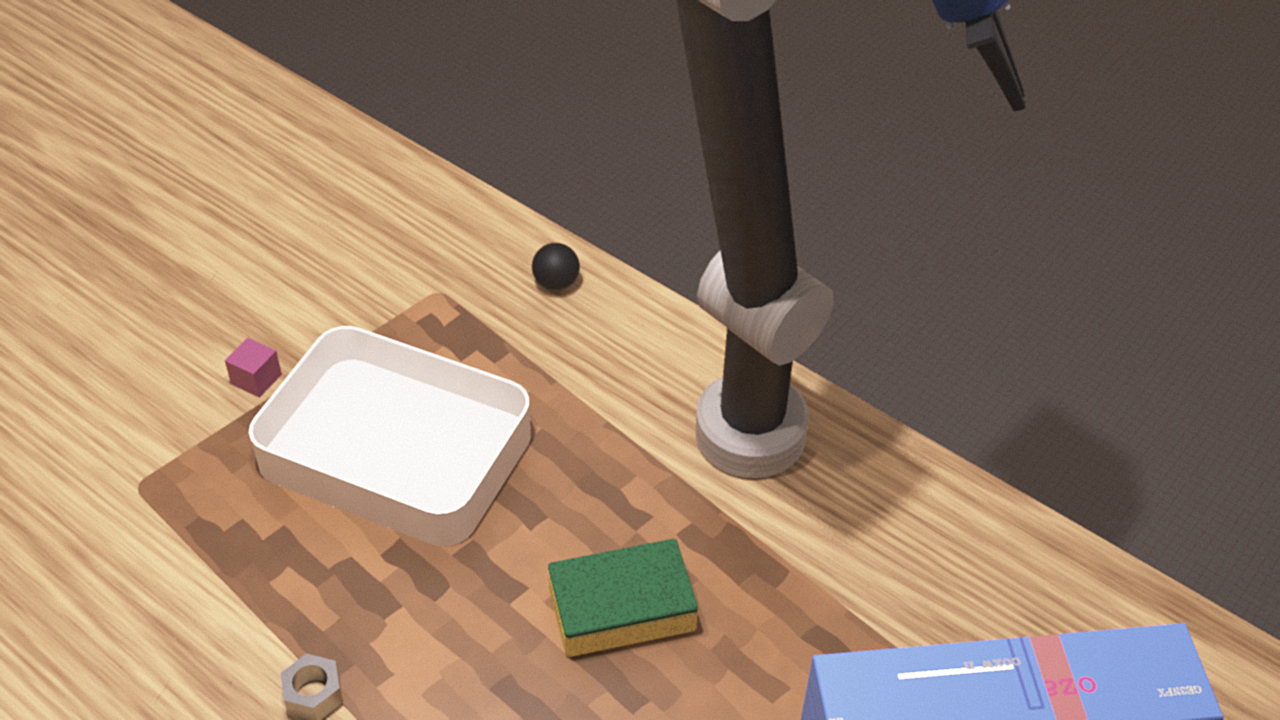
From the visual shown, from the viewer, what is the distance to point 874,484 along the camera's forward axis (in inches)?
47.30

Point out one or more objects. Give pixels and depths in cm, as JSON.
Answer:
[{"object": "tray", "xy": [393, 434], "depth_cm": 122.3}, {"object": "ball", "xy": [555, 266], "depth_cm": 131.1}]

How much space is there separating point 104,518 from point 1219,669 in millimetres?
845

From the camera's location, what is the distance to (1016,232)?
2448 mm

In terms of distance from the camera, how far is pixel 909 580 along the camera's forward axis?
1140 mm

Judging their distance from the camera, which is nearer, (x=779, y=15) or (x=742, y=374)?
(x=742, y=374)

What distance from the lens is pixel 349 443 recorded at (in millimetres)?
1216

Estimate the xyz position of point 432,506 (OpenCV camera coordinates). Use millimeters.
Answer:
(-162, 114, 1175)

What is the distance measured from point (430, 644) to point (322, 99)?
2.150 ft

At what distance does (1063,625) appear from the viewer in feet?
3.660

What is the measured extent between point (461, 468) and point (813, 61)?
1734mm

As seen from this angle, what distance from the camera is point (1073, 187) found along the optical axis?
8.285 feet

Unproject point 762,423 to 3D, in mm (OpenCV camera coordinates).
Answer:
(96, 50, 1179)

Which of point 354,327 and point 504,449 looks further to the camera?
point 354,327

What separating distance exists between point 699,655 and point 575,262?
0.390m

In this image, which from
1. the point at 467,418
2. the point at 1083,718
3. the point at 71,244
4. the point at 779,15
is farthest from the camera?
the point at 779,15

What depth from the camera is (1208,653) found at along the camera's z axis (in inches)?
43.36

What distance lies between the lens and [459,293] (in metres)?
1.338
